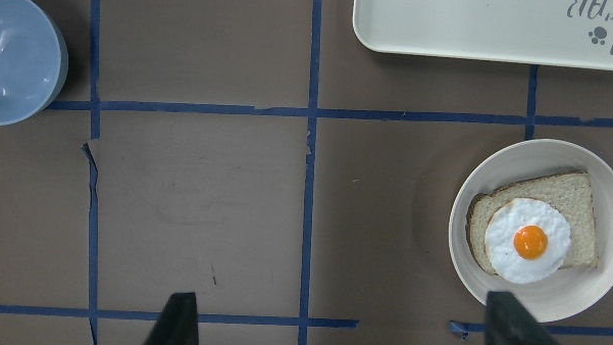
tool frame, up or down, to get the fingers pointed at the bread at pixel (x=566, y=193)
For pointing at the bread at pixel (x=566, y=193), the required vertical shift in gripper coordinates is down.

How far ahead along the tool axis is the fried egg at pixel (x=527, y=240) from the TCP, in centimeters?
Something like 33.0 centimeters.

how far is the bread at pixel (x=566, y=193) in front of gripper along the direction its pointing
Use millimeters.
Roughly 345 millimeters.

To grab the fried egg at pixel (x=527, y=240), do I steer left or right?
My answer: right.

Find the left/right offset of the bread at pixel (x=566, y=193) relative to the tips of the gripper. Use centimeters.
Roughly 27.0 centimeters to the right for the bread at pixel (x=566, y=193).

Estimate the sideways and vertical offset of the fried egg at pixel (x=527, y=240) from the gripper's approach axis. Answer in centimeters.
Aligning the claw with the fried egg at pixel (x=527, y=240) in gripper coordinates takes 22.4 centimeters to the right and 9.1 centimeters down.

